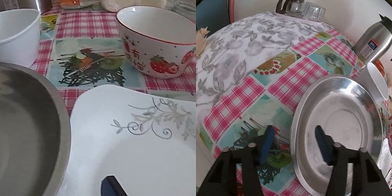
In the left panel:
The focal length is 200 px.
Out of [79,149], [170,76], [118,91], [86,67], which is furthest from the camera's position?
[86,67]

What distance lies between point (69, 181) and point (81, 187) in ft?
0.039

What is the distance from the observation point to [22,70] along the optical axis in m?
0.204

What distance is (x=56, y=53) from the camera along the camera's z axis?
0.285 meters

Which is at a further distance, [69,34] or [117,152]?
[69,34]

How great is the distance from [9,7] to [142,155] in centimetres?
40.5

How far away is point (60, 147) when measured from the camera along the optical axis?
5.38 inches

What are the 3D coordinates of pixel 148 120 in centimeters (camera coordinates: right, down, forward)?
(4.9, 2.0, 18.5)

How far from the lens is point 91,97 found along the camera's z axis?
0.587 feet

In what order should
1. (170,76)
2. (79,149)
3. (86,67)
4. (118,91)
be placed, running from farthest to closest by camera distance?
1. (86,67)
2. (170,76)
3. (118,91)
4. (79,149)

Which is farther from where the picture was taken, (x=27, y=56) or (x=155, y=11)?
(x=155, y=11)

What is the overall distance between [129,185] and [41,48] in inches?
9.49

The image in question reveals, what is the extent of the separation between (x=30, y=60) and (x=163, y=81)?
7.07 inches

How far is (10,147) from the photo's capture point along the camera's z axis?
0.171m

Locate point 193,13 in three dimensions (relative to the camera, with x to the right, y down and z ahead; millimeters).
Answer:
(243, -203, 407)

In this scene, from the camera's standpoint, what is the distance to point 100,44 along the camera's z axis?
304mm

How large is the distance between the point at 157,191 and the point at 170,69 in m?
0.139

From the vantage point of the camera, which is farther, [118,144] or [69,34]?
[69,34]

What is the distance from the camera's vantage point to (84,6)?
1.341 feet

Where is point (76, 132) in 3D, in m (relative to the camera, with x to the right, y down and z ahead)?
(-0.017, 0.028, 0.157)

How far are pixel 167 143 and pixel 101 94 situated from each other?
0.251ft

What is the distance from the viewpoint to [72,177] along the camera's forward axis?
0.138m

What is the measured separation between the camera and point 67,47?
0.295 m
